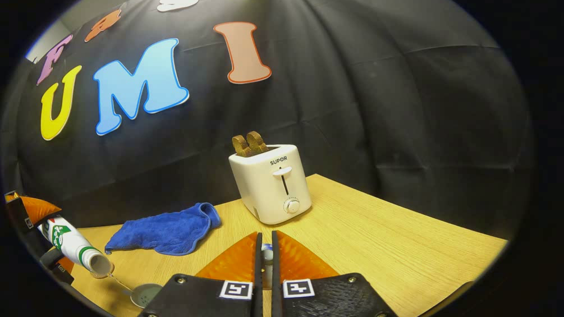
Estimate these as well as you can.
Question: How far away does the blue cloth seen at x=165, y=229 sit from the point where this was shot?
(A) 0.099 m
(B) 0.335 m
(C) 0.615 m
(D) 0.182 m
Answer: B

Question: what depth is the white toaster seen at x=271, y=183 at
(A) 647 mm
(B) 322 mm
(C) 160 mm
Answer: B

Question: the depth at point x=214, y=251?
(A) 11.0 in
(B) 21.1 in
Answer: A

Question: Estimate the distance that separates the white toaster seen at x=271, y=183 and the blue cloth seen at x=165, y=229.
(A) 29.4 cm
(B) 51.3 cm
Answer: A

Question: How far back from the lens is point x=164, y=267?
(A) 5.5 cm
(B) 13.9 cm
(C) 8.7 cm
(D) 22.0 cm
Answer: D

